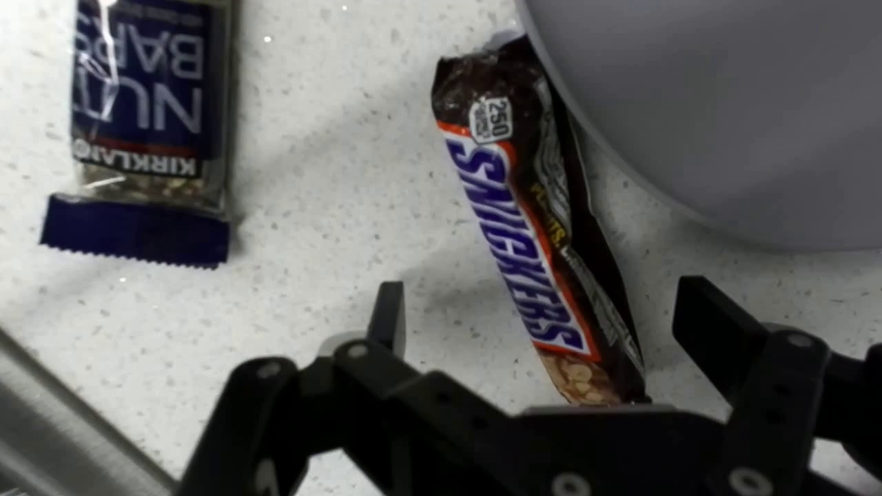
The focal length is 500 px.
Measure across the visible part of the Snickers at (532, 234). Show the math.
Actual size ≈ 3.5 cm
Edge pixels: (491, 251), (590, 212)
Apparent size = sqrt((590 - 491)^2 + (251 - 212)^2) = 106 px
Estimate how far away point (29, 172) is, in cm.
14.7
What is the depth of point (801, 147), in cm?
16.6
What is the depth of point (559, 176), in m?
0.153
